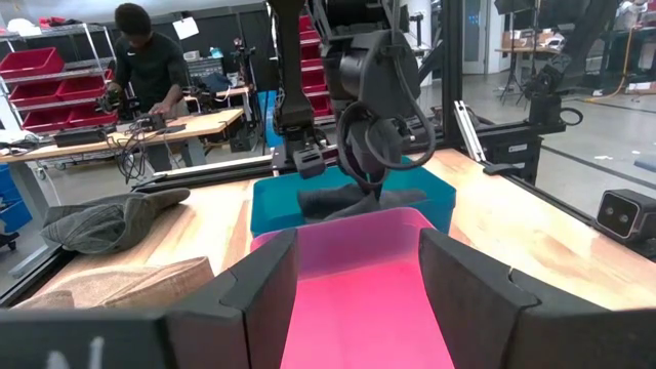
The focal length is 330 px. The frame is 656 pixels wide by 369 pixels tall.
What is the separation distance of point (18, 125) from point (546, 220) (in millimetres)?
5096

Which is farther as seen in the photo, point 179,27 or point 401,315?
point 179,27

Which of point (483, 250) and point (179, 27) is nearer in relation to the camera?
point (483, 250)

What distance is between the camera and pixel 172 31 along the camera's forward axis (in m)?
4.650

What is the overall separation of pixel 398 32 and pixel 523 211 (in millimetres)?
335

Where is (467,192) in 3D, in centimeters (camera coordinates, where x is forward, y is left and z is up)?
(56.5, -23.4, -0.8)

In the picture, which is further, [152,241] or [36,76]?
[36,76]

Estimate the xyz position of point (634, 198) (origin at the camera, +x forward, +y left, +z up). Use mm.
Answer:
(367, -340, -12)

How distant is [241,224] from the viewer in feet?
1.809

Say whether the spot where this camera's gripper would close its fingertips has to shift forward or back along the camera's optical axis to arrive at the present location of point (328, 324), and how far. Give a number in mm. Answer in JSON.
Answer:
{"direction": "forward", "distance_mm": 217}

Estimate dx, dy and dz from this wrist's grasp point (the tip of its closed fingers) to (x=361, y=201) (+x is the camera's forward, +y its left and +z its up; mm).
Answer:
(305, -28, 2)

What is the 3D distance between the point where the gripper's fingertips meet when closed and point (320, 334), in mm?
241

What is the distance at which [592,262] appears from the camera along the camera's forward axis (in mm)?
358

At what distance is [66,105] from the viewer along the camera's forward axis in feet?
12.341

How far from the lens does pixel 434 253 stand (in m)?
0.092

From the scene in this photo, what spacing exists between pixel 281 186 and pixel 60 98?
4529 millimetres

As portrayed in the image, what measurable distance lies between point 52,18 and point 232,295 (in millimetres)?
5143

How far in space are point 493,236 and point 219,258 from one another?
37.1cm

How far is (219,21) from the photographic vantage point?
4.633m

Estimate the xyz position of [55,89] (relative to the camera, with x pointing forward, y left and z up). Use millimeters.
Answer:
(3802, 3183, 1133)

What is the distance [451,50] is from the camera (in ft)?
2.358

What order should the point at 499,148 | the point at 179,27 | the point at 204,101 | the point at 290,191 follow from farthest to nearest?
the point at 179,27 → the point at 204,101 → the point at 499,148 → the point at 290,191

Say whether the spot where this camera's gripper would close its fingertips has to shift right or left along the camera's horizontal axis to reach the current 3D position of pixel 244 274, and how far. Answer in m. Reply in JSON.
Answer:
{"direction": "left", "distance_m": 0.029}

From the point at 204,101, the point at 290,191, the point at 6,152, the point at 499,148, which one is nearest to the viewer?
the point at 290,191

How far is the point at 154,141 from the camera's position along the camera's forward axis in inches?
75.83

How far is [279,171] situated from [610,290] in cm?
58.3

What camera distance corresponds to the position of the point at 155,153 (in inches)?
79.25
